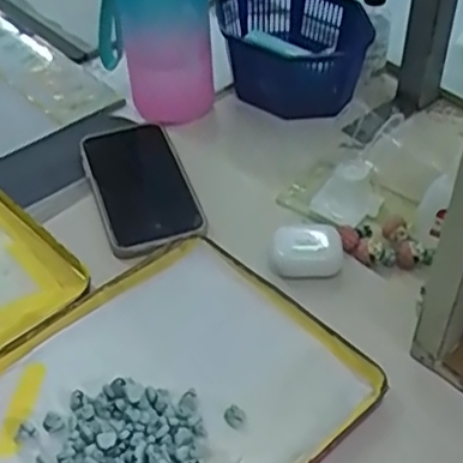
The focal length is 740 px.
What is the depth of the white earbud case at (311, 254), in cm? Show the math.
Opposite edges: (270, 251), (344, 251)
Real size across the view ≈ 5.6 cm
Apparent size = 344 - 270 = 74 px
Distance = focal length × real size / apparent size = 740 × 5.6 / 74 = 56.0 cm
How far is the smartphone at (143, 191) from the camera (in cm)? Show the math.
Opposite edges: (121, 127), (162, 245)
Real size across the view ≈ 10.5 cm
Apparent size = √((162 - 121)² + (245 - 127)²) = 125 px
Distance = focal length × real size / apparent size = 740 × 10.5 / 125 = 62.2 cm
